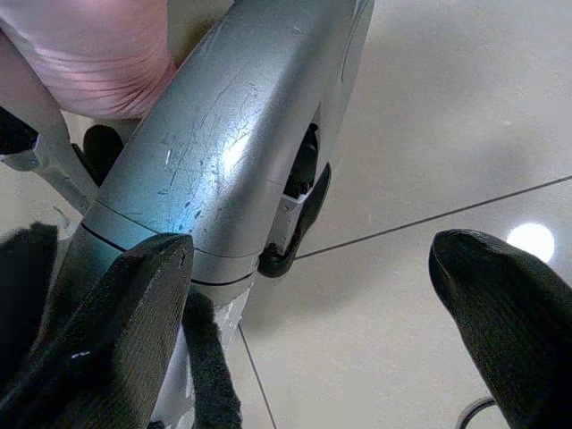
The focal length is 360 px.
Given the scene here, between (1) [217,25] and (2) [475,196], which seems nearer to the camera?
(1) [217,25]

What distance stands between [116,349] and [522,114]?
0.55 m

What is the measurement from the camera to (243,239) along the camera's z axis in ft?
0.48

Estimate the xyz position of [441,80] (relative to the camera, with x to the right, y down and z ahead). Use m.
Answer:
(0.213, -0.178, 0.479)

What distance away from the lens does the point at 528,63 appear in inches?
17.94

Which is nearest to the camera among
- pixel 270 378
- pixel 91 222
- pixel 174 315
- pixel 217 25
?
pixel 174 315

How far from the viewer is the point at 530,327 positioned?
66mm

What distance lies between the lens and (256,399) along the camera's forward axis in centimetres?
56.5

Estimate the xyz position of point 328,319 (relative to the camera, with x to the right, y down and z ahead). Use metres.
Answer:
(0.068, 0.156, 0.536)

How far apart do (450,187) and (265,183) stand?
1.371ft

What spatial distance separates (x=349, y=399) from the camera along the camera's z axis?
21.10 inches

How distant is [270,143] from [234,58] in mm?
38

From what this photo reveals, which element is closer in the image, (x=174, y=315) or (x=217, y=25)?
(x=174, y=315)

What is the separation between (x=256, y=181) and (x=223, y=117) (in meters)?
0.03

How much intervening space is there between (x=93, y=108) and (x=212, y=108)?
1.235ft

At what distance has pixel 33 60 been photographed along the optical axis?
1.179 feet

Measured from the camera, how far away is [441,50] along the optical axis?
475 millimetres

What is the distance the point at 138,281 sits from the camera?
71 millimetres

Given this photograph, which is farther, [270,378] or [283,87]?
[270,378]

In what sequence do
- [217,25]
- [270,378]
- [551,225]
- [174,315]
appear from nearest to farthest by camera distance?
[174,315] → [217,25] → [551,225] → [270,378]

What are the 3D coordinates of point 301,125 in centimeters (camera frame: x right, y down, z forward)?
(0.9, -4.1, 16.6)

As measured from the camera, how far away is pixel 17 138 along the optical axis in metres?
0.41

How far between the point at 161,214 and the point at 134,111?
1.295 feet
